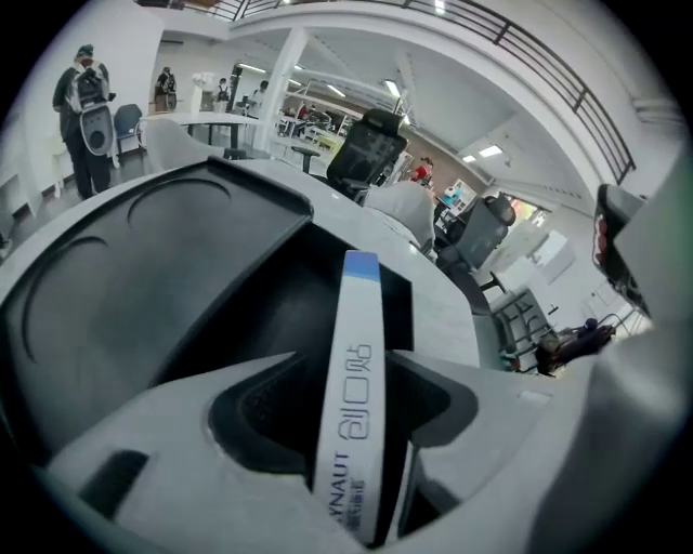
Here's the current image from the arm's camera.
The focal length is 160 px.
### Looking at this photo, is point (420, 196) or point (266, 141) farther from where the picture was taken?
point (266, 141)

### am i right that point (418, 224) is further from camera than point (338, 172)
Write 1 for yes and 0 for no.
0

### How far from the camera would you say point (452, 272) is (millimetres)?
1126

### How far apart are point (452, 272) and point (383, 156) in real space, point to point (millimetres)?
1003

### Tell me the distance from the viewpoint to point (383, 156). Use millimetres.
1025

